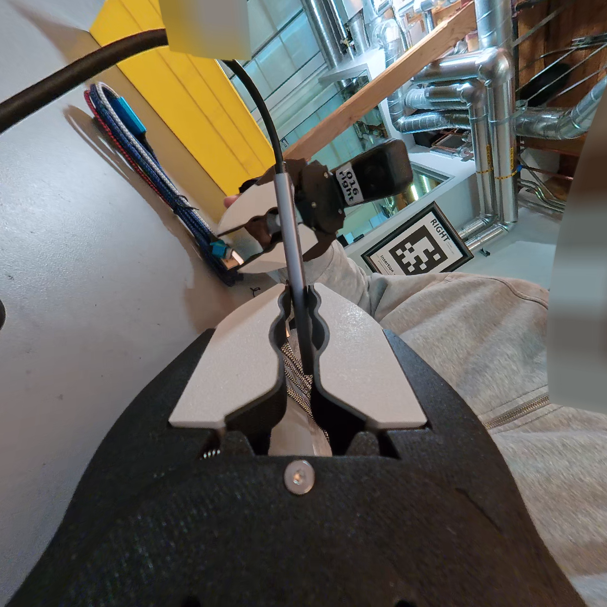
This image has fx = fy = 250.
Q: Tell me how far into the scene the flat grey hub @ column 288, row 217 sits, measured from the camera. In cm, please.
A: approx. 12.4 cm
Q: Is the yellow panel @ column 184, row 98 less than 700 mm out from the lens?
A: yes
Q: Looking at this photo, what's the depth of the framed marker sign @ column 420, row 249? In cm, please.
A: approx. 92.9 cm
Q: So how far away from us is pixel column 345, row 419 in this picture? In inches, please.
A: approx. 2.7 in
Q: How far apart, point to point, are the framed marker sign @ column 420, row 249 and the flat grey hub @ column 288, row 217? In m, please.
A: approx. 0.928 m
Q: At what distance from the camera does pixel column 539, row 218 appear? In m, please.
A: approx. 2.852 m
